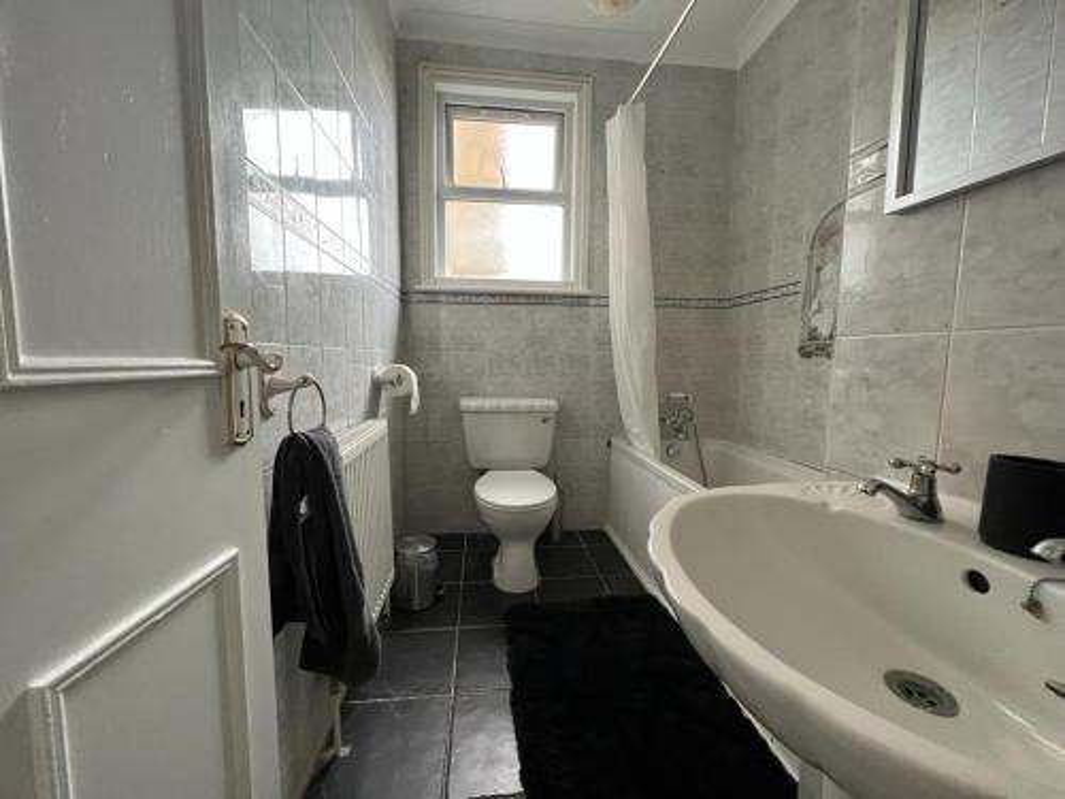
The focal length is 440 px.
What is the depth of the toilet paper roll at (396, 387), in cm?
154.6
